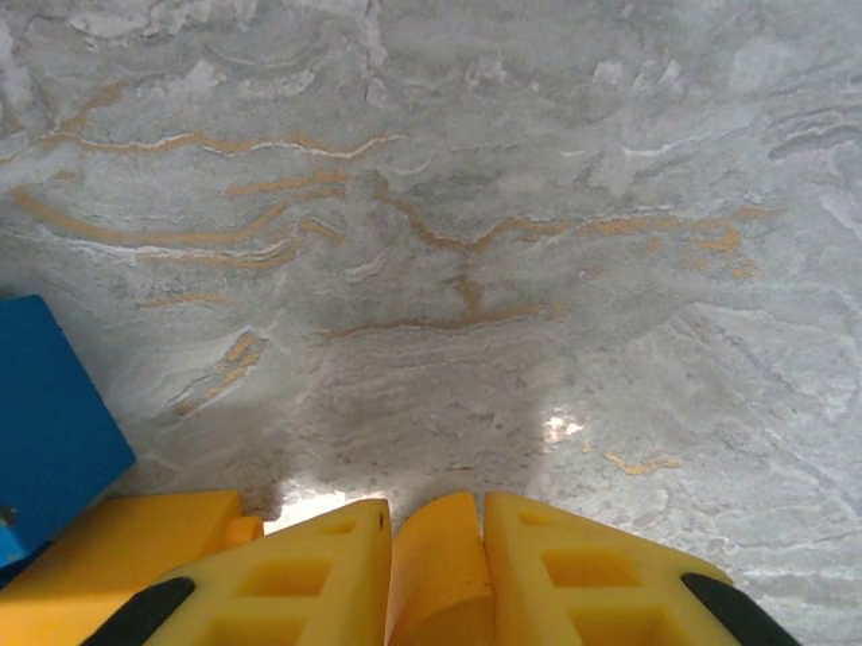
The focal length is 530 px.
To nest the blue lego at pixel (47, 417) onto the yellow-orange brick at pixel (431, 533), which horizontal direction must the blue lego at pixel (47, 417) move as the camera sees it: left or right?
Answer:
right
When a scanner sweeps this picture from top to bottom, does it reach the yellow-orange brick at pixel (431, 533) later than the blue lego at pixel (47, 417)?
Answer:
yes
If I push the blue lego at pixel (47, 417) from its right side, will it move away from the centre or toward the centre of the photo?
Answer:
away from the centre
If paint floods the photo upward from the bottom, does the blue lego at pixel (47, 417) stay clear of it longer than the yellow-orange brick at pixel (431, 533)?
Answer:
yes
